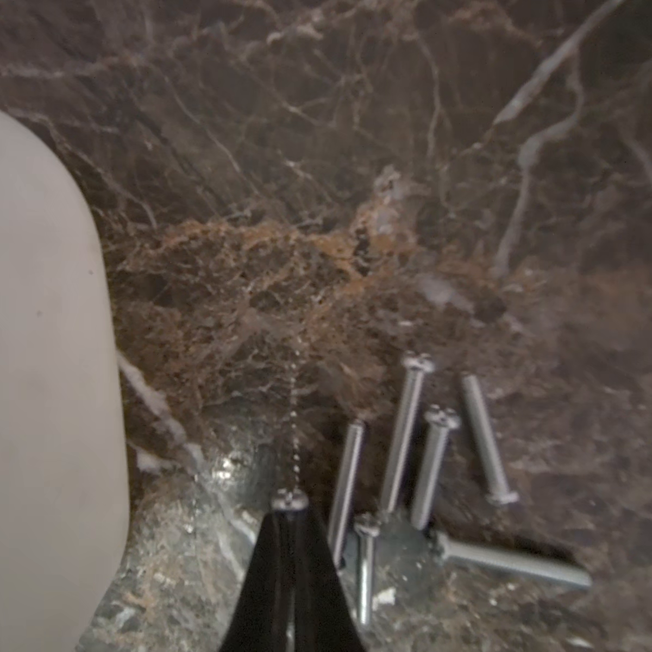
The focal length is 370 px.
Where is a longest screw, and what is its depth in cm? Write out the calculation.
Pixel: (419, 365)
Edge pixels: (394, 509), (419, 355)
Size in pixels = sqrt((419 - 394)^2 + (509 - 355)^2) = 156 px
Physical size: about 4.2 cm
Distance = focal length * physical size / size in pixels = 370 * 4.2 / 156 = 10.0 cm
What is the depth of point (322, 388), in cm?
10.5
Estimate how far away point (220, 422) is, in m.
0.111
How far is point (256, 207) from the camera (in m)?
0.100
